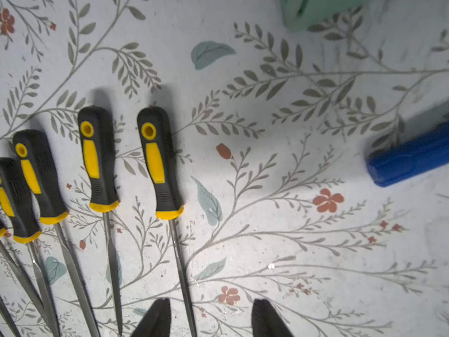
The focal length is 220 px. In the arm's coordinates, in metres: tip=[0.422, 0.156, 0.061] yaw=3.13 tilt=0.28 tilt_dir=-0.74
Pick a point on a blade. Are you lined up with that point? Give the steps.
Blade: at (68, 252)
Spot straight below the gripper: (231, 244)
Gap right in the picture ≈ -0.128 m
Gap up in the picture ≈ -0.021 m
Picture right, in the arm's axes = (cos(yaw), sin(yaw)) = (cos(3.13), sin(3.13)) = (-1.000, 0.012)
Picture up, in the arm's axes = (-sin(yaw), cos(yaw)) = (-0.012, -1.000)
Move = gap right · picture right + gap up · picture up = -0.128 · (-1.000, 0.012) + (-0.021) · (-0.012, -1.000) = (0.128, 0.019) m
Target = tip + move = (0.422, 0.156) + (0.128, 0.019) = (0.550, 0.175) m
Distance to move = √(0.128² + 0.019²) = 0.129 m
Lined up (within 0.02 m)? 0.129 ≥ 0.02, so no
